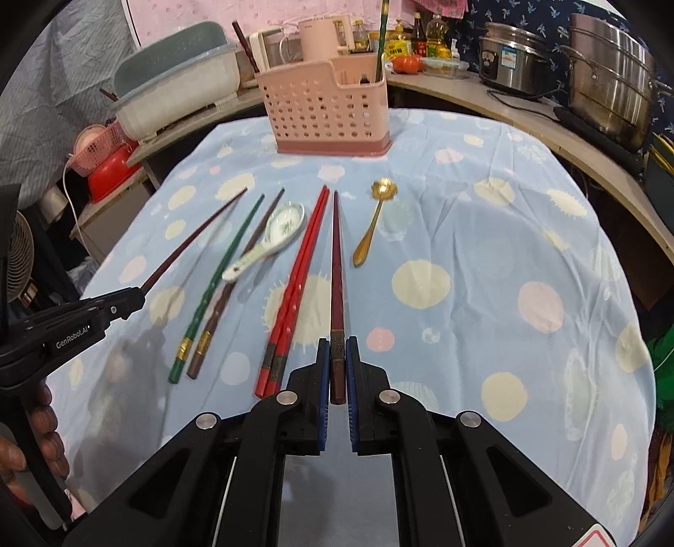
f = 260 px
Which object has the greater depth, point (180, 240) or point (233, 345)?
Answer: Point (180, 240).
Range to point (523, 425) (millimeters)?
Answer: 117 mm.
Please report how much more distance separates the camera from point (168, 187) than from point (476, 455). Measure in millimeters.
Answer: 334 mm.
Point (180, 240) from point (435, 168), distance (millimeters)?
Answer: 334 mm.
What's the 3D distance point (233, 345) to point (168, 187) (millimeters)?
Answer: 379 mm.
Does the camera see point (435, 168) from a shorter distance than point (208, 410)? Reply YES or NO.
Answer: NO.
